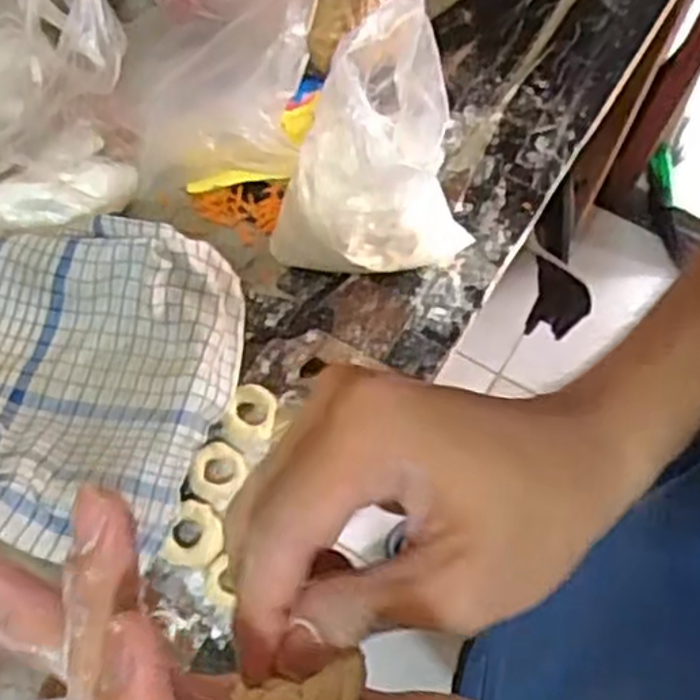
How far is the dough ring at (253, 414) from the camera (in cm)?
71.3
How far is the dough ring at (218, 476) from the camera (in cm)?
69.5
